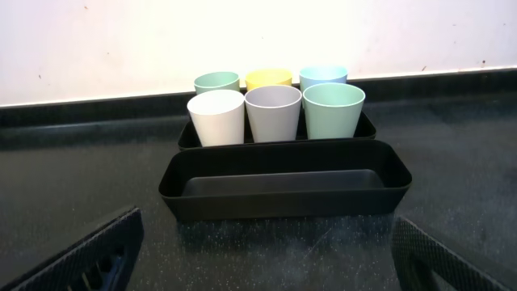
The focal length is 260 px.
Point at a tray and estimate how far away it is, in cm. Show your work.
Pixel: (282, 205)
Edge pixels: (160, 183), (410, 175)
Apparent size = sqrt((410 - 160)^2 + (183 - 175)^2) = 250 px
Real size ≈ 26.8 cm
Depth = focal length * real size / apparent size = 260 * 26.8 / 250 = 27.9 cm
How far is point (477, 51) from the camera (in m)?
0.45
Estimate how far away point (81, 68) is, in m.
0.48
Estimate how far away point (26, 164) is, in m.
0.42
